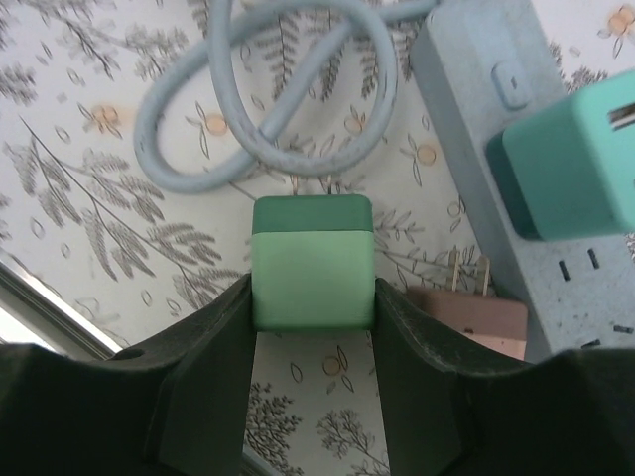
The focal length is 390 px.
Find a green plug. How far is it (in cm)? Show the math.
Location: (313, 263)
Edges: (311, 195), (314, 328)
Span in pixels = √((314 − 311)² + (328 − 195)²) = 133 px
True span ≈ 4.4 cm
Distance = focal length × true span / span in pixels = 390 × 4.4 / 133 = 12.9 cm
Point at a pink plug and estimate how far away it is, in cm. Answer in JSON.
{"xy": [486, 315], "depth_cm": 13.9}
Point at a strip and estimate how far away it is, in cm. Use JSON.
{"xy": [476, 109], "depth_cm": 14.3}
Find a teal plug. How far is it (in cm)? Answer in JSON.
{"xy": [571, 165], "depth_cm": 10.6}
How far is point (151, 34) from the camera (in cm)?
15.7
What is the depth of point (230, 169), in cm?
15.4
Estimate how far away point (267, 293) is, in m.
0.127
